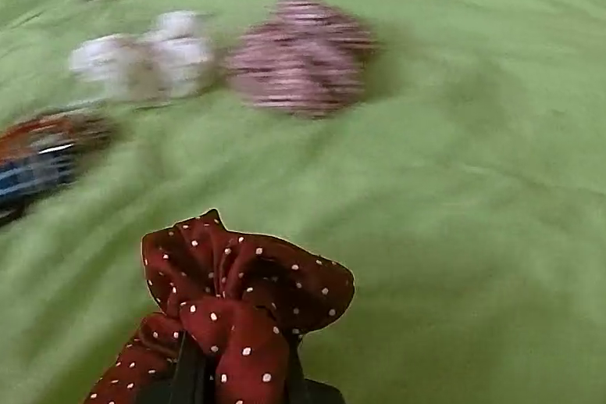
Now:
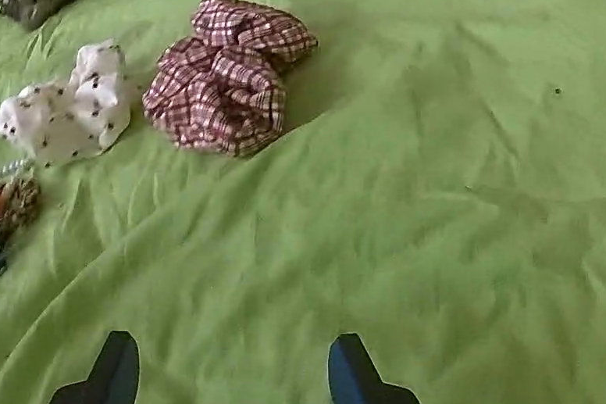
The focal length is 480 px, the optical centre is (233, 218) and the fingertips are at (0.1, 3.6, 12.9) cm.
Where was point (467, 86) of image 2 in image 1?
[492, 98]
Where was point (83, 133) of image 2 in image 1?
[158, 83]
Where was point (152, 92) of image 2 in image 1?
[236, 57]
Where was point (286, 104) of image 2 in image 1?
[362, 82]
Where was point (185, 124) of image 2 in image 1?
[270, 84]
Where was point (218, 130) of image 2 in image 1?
[301, 92]
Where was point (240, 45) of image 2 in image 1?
[320, 35]
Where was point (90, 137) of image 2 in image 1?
[163, 88]
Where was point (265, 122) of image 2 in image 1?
[337, 95]
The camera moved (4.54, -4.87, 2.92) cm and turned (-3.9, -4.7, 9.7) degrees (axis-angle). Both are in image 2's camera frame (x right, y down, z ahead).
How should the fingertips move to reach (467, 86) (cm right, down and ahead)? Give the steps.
Match in image 1: (492, 98)
Lens distortion: too large to triangulate
Depth by eye ≈ 18.5 cm
Right of the camera ≈ 10.2 cm
Down from the camera ≈ -5.7 cm
From the fingertips = (right, down, depth) − fingertips = (10.2, -5.7, 18.5) − (0.1, 3.6, 12.9) = (10.1, -9.3, 5.6) cm
Is that point where the fingertips would close? no
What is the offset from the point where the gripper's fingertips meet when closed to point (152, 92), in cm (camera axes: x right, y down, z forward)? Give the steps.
Match in image 1: (236, 57)
Lens distortion: small
Without the rotation = (236, 57) rotated by (3.9, 4.7, -9.7) degrees = (245, 18)
Shift in x = 245 − 152 = 93 px
Pixels from centre = 245 − 233 = 12 px
Depth = (focal length × move right − pixels from centre × move ahead) ÷ shift = (480 × 4.54 − 12 × 2.92) ÷ 93 = (2179.2 − 35.04) ÷ 93 = 2144.16 ÷ 93 = 23.1 cm
Right of the camera ≈ -4.0 cm
Down from the camera ≈ -6.2 cm
From the fingertips = (right, down, depth) − fingertips = (-4.0, -6.2, 23.1) − (0.1, 3.6, 12.9) = (-4.1, -9.8, 10.2) cm
Is that point where the fingertips would close? no
